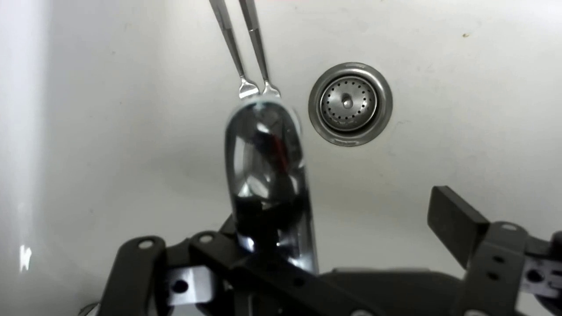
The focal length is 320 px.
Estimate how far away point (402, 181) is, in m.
0.46
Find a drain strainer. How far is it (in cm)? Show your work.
Position in the image: (350, 101)
Opposite edges: (350, 62), (350, 146)
Size in pixels = 146 − 62 = 84 px
Physical size ≈ 11.3 cm
Depth = focal length × physical size ÷ size in pixels = 320 × 11.3 ÷ 84 = 43.0 cm
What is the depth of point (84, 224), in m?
0.33
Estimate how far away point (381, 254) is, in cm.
47.1
